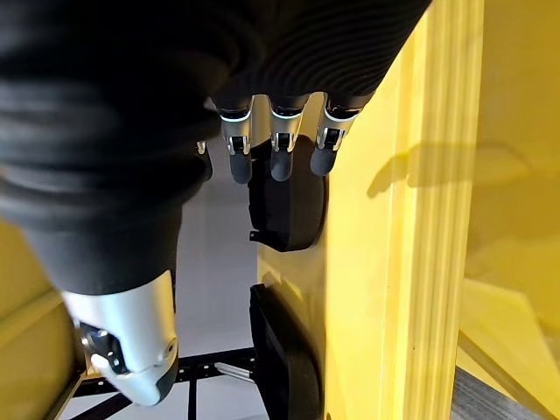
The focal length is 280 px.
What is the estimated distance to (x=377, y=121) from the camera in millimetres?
195

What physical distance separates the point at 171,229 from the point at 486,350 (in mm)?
639

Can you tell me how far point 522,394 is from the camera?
43.6cm

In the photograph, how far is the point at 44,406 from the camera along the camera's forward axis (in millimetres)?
462

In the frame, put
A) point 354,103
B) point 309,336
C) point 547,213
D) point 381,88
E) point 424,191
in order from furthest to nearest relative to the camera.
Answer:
point 547,213 → point 309,336 → point 381,88 → point 424,191 → point 354,103

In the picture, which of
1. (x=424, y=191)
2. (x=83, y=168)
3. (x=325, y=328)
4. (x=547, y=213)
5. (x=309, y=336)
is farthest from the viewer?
(x=547, y=213)

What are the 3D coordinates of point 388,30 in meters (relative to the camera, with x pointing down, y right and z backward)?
(-0.047, 0.030, -0.067)

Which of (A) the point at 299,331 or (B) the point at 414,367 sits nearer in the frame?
(B) the point at 414,367

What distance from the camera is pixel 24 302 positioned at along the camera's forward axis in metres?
0.41

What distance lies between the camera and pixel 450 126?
0.16 m

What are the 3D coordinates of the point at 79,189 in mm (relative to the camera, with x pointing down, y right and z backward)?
(-6, -33, -48)

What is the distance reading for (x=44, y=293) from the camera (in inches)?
18.31

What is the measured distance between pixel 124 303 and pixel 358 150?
0.674 feet

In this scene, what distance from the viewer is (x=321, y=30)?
0.07m

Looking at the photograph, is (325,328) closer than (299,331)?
Yes

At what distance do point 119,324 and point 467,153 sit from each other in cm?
19.5

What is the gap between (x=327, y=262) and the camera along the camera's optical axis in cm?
29.1

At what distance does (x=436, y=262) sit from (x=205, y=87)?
0.17 meters

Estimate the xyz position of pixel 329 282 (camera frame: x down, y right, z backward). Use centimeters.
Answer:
(6.1, 6.5, -28.7)

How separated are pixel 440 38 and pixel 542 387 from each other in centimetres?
53.9

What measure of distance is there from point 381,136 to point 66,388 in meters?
0.70

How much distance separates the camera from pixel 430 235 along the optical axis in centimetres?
17.0
